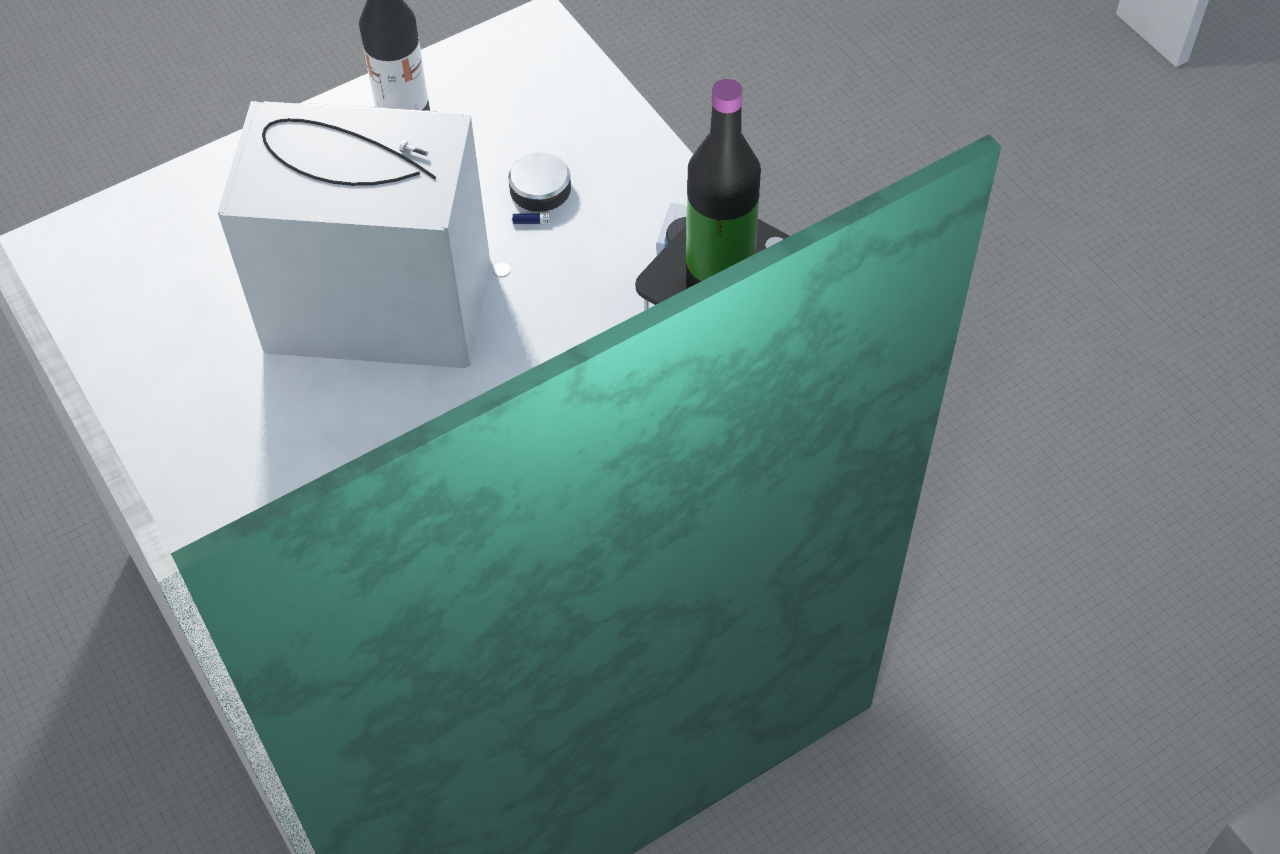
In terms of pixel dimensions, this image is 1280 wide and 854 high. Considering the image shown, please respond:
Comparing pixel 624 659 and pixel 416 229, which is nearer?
pixel 416 229

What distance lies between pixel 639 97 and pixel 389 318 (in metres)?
0.570

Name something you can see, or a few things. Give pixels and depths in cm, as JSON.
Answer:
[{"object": "battery", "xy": [530, 218], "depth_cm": 236.3}]

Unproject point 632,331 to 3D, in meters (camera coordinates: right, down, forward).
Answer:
(-0.007, -0.090, 1.646)

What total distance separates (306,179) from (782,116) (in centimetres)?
177.3

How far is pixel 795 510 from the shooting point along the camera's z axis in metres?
2.146

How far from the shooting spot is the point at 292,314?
2.181m

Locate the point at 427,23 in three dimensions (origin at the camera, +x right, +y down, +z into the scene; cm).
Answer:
(-46.6, -88.6, 381.8)

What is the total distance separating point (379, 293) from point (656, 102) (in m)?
1.674

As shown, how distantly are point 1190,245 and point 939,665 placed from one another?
1.082 m

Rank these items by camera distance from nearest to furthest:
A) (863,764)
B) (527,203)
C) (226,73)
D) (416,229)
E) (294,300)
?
(416,229), (294,300), (527,203), (863,764), (226,73)

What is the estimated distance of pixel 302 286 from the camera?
2.130 m

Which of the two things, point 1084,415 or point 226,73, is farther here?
point 226,73

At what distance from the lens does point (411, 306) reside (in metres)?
2.143

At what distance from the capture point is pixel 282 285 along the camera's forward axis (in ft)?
6.997

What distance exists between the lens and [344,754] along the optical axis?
194.5 cm

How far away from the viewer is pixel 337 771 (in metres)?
1.967

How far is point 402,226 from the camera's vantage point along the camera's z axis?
201.7 centimetres
